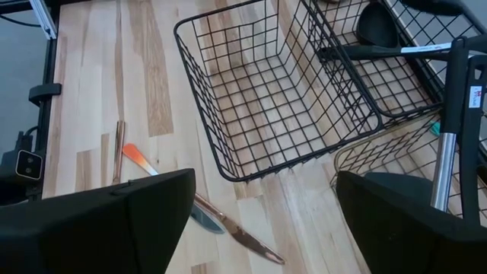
if the hand moves 8 centimeters straight ahead, does it still fall short of the thin copper-handled utensil at (242, 237)
Options: Yes | No
Yes
sideways and vertical correction to aim the gripper at the thin copper-handled utensil at (242, 237)?
Options: left 1.4 centimeters / down 22.1 centimeters | left 1.4 centimeters / up 22.1 centimeters
left 1.4 centimeters / down 22.1 centimeters
what correction lines the end effector up with the metal shaft at (442, 181)? horizontal and vertical
Options: right 24.9 centimeters / down 10.9 centimeters | right 24.9 centimeters / up 10.9 centimeters | left 24.9 centimeters / up 10.9 centimeters | left 24.9 centimeters / down 10.9 centimeters
right 24.9 centimeters / down 10.9 centimeters
From the camera, how far is the metal shaft at (442, 181)?
Options: 32.1 centimeters | 66.4 centimeters
32.1 centimeters
